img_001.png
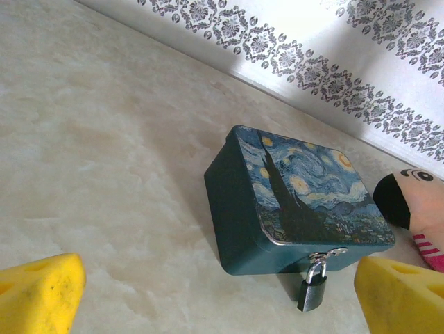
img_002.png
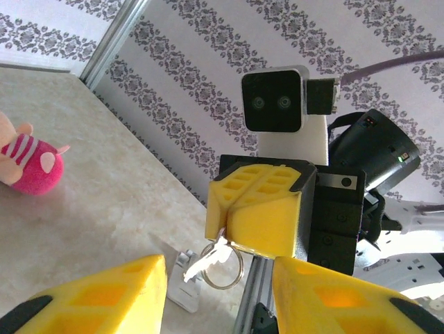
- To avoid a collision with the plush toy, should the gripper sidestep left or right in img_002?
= right
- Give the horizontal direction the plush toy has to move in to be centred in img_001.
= left
